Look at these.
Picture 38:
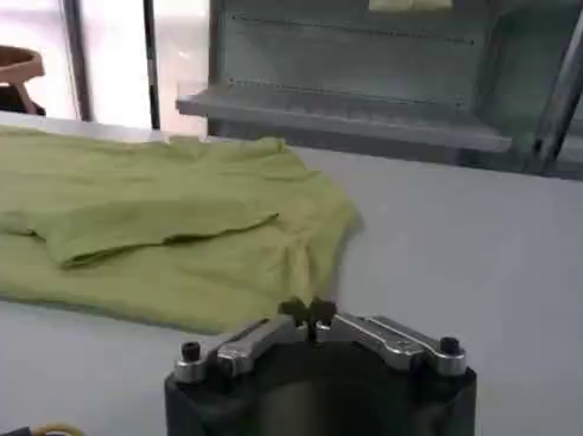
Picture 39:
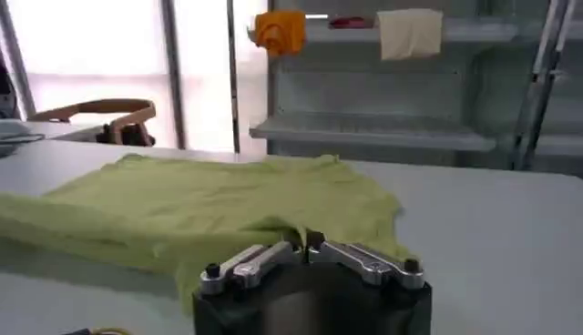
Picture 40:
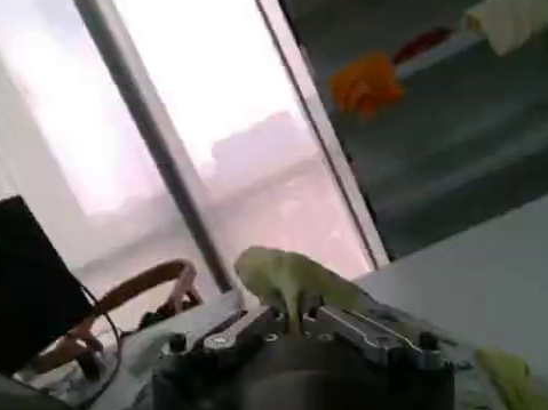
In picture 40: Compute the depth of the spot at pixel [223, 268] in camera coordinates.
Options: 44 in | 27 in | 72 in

72 in

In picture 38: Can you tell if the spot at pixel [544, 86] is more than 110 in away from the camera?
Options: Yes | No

No

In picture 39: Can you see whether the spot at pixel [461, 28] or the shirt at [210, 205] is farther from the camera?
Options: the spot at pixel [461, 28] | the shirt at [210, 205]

the spot at pixel [461, 28]

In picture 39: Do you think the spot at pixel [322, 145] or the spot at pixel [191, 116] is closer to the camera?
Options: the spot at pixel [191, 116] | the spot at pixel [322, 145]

the spot at pixel [322, 145]

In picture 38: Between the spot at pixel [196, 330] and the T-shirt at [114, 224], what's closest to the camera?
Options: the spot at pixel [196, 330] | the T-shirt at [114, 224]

the spot at pixel [196, 330]

